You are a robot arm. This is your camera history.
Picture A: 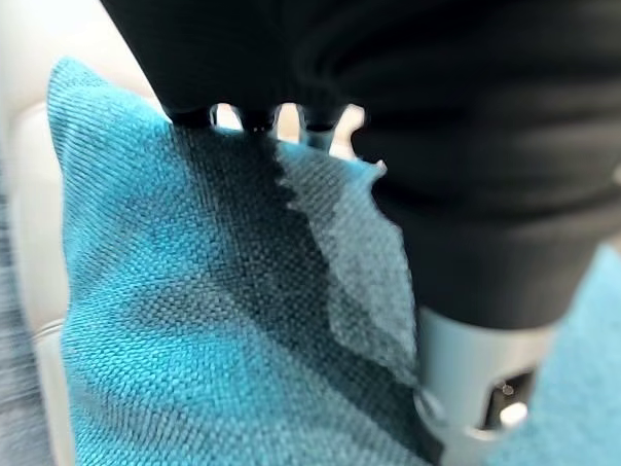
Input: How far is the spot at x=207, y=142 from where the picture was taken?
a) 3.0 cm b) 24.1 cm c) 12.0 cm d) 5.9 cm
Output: c
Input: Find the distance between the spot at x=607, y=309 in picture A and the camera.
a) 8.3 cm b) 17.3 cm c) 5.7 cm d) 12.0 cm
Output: d
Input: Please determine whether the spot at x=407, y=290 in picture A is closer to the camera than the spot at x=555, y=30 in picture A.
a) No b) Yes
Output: a
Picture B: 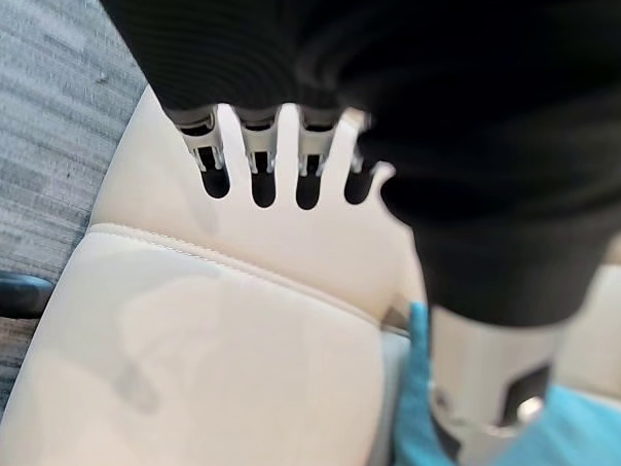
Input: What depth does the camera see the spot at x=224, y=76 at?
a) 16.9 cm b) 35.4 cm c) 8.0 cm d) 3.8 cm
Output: c
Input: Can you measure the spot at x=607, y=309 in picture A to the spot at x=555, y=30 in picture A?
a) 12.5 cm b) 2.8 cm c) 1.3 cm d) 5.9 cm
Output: a
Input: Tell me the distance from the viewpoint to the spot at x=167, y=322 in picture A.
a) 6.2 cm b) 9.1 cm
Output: b
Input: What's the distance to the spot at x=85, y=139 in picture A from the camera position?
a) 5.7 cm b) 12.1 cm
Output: b
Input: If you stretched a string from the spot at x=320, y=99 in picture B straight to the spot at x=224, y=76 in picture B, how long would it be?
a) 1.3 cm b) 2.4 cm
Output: b
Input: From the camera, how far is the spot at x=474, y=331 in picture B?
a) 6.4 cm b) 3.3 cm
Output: a
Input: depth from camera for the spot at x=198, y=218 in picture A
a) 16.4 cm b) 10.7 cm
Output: b
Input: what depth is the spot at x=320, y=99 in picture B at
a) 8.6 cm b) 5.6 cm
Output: a
